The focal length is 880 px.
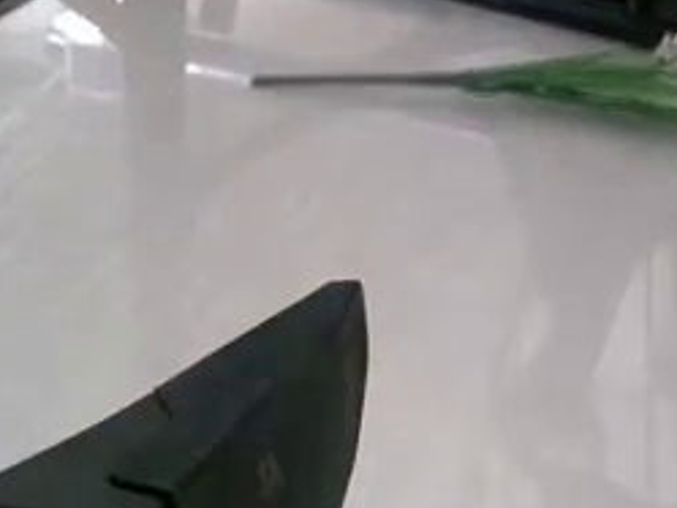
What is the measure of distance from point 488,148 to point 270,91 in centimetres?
11.5

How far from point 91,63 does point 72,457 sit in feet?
1.380

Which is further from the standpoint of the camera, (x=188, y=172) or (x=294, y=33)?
(x=294, y=33)

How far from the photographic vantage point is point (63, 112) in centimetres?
42.6

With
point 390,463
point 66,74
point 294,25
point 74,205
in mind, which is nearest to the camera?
point 390,463

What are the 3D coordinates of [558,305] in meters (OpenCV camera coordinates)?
(0.089, 0.021, 0.349)

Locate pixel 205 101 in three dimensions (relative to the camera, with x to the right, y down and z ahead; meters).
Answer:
(-0.062, -0.075, 0.442)

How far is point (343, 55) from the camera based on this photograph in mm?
492

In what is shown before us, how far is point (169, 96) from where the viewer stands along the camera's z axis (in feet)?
1.456

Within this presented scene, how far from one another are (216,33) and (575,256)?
24.2cm

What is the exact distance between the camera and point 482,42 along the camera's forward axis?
521mm

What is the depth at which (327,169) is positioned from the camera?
1.341ft

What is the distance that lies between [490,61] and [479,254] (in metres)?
0.177

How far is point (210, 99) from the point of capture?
0.445m

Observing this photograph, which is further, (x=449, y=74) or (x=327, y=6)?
(x=327, y=6)

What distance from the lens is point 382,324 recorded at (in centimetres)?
33.5

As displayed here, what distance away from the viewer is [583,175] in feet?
1.386

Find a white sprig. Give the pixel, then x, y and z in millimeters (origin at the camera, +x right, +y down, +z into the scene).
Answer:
(672, 88), at (183, -91, 455)
